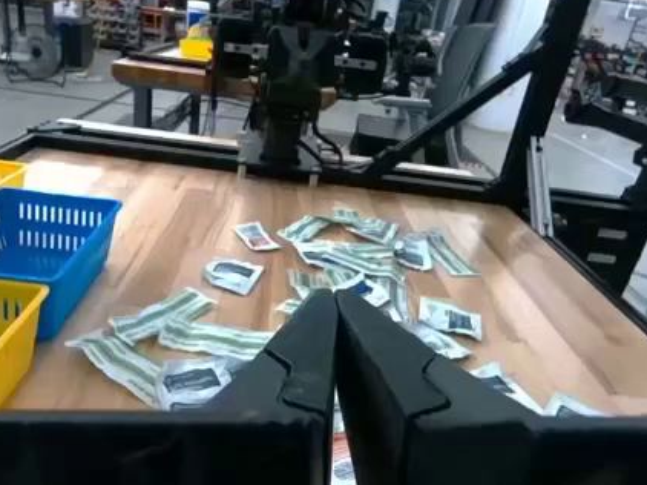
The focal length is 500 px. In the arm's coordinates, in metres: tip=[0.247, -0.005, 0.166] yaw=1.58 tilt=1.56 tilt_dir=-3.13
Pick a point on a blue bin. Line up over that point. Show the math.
Blue bin: at (31, 237)
Going straight down, the gripper lands: below the picture
Offset right in the picture: about -0.232 m
Offset up in the picture: about 0.329 m
Picture right, in the arm's axes = (cos(yaw), sin(yaw)) = (cos(1.58), sin(1.58)) = (-0.009, 1.000)
Picture up, in the arm's axes = (-sin(yaw), cos(yaw)) = (-1.000, -0.009)
Move = offset right * picture right + offset up * picture up = -0.232 * (-0.009, 1.000) + 0.329 * (-1.000, -0.009) = (-0.327, -0.235) m
Target = tip + move = (0.247, -0.005) + (-0.327, -0.235) = (-0.080, -0.240) m
Distance to move = sqrt((-0.327)^2 + (-0.235)^2) = 0.403 m
Lined up before moving (within 0.02 m)? 0.403 >= 0.02, so no
